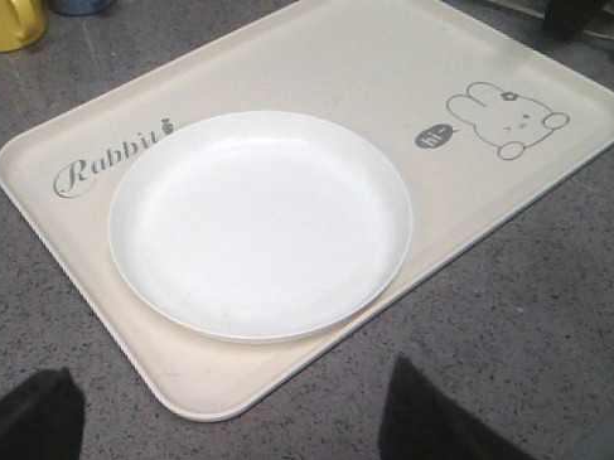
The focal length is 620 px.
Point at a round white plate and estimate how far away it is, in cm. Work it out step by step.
Location: (260, 226)
Edges: (109, 226), (411, 226)
Apparent size = 411 - 109 = 302 px
Actual size ≈ 18.2 cm
Depth = focal length * actual size / apparent size = 620 * 18.2 / 302 = 37.4 cm
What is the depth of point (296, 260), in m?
0.373
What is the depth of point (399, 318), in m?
0.349
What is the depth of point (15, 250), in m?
0.397
